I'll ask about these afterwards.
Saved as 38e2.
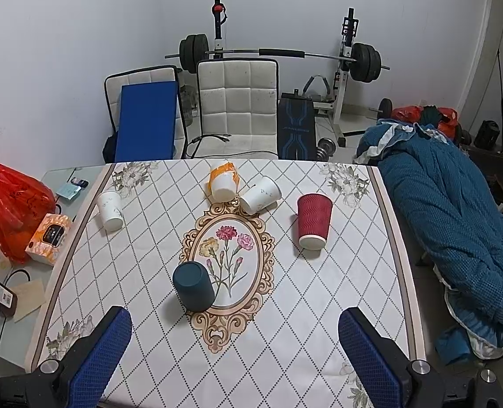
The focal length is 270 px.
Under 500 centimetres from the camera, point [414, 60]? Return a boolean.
True
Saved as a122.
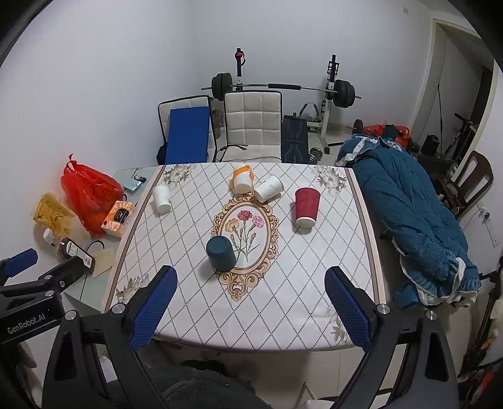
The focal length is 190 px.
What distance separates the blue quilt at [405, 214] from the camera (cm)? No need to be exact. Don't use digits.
Ninety-nine centimetres.
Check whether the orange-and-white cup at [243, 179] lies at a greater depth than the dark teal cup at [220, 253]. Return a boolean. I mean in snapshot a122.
True
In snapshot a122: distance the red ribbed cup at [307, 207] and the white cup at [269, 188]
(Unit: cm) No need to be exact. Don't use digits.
Fourteen centimetres.
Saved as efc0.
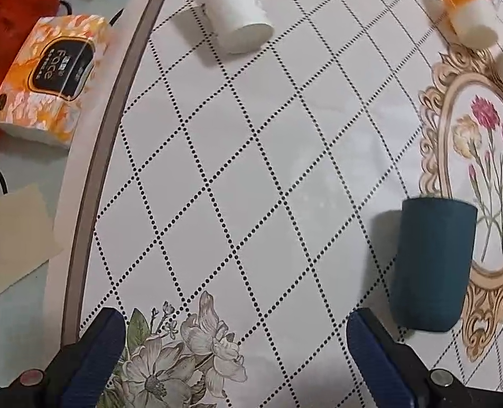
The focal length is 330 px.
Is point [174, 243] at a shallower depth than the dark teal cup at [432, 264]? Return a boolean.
False
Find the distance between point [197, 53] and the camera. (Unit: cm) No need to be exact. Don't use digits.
Thirty-one centimetres.
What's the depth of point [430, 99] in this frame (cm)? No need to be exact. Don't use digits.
Thirty centimetres.
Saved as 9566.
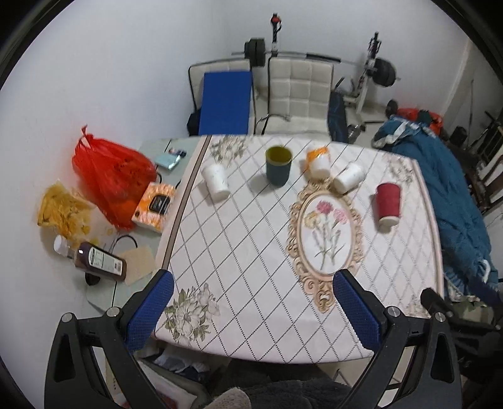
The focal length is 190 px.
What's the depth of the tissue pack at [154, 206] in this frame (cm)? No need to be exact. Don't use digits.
Forty-nine centimetres.
